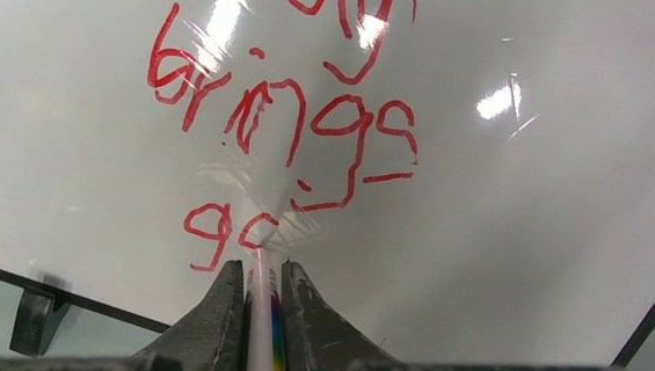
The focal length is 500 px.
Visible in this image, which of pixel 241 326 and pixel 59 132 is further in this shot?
pixel 59 132

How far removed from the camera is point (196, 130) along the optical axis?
0.19 meters

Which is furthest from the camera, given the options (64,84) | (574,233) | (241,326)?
(574,233)

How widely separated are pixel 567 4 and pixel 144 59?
15.0 cm

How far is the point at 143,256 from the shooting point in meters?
0.20

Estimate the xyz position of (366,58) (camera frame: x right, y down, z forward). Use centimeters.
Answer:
(1.3, -4.6, 18.6)

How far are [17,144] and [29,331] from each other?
0.261ft

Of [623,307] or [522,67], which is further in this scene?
[623,307]

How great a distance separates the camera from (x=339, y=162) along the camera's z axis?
7.73 inches

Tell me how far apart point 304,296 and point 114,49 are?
0.13 metres

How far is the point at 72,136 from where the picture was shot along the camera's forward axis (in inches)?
7.47

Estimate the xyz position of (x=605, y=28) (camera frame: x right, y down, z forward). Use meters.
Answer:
(0.094, -0.053, 0.186)

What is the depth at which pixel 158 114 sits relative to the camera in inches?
7.44

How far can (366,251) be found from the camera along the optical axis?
207mm

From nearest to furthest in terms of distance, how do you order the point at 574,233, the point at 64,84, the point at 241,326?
the point at 241,326 < the point at 64,84 < the point at 574,233

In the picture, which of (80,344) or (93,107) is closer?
(93,107)

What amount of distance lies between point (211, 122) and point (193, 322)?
0.367 feet

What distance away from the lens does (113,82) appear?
0.606ft

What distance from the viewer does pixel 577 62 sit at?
0.19 metres

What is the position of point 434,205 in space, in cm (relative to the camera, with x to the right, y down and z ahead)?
(4.1, 0.8, 20.2)

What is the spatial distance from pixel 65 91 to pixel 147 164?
0.04 m

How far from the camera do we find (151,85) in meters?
0.19
